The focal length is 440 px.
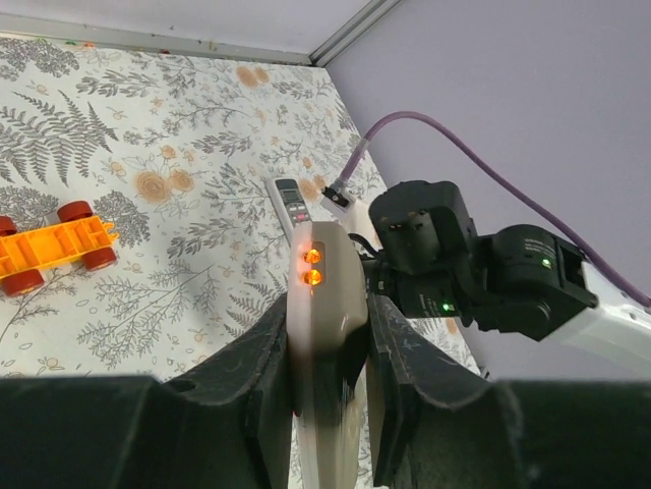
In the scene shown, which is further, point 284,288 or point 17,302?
point 284,288

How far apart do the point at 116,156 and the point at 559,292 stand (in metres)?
0.453

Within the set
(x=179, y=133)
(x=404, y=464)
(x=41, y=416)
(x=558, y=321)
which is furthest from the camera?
(x=179, y=133)

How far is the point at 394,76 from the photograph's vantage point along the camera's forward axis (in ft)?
2.792

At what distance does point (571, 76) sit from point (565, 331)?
0.536 meters

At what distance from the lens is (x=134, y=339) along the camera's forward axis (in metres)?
0.422

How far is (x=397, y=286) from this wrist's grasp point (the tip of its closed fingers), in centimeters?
23.2

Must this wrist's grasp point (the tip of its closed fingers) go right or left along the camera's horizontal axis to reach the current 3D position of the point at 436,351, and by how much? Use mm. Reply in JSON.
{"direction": "right", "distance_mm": 20}

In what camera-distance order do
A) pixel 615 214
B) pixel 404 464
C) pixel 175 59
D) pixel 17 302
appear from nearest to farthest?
pixel 404 464 < pixel 17 302 < pixel 175 59 < pixel 615 214

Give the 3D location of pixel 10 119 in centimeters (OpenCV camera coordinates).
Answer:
(-29.4, -11.7, 41.9)

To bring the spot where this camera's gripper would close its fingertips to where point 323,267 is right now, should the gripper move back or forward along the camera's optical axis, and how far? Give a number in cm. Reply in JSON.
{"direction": "back", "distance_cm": 3.2}

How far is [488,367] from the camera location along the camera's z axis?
2.988ft

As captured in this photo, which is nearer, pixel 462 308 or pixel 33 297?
pixel 462 308

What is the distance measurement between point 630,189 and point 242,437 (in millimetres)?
814

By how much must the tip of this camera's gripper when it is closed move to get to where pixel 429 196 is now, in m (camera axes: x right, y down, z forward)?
(0.074, -0.057, 0.177)

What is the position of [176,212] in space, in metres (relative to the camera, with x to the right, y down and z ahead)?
(-0.171, -0.037, 0.511)

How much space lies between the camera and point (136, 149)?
0.505 meters

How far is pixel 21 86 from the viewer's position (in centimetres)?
43.9

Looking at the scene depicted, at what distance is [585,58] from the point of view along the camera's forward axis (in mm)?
673

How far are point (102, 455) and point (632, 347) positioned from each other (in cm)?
40.5

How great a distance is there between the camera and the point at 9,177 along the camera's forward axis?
15.71 inches

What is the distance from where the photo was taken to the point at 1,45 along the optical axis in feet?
1.446

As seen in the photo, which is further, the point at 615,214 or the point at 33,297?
the point at 615,214

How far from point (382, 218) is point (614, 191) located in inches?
22.46

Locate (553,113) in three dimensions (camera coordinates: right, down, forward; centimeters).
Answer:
(38.4, -22.0, 71.7)

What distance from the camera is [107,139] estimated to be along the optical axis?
0.483 metres

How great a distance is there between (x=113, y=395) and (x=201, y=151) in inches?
22.57
